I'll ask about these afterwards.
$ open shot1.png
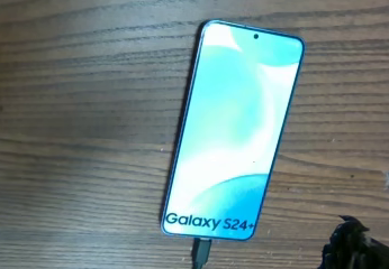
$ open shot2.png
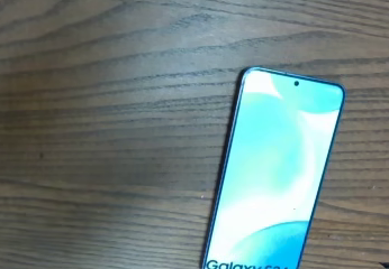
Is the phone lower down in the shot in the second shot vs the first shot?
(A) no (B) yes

(B)

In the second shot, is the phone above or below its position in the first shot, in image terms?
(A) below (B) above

(A)

